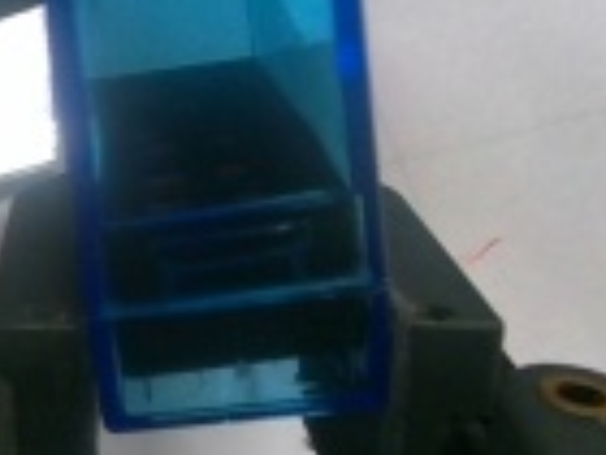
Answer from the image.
[request] Given point (140, 439) and point (300, 379), return the one closer to the camera.
[reply] Point (300, 379)
[request] Estimate the true distance between point (435, 49) and point (300, 379). No need to be exact. Spell it out.
[reply] Ten inches
[request] how far between the blue casing at (205, 45) and point (517, 19)
No need to be exact. Spell it out.
[reply] Ten inches
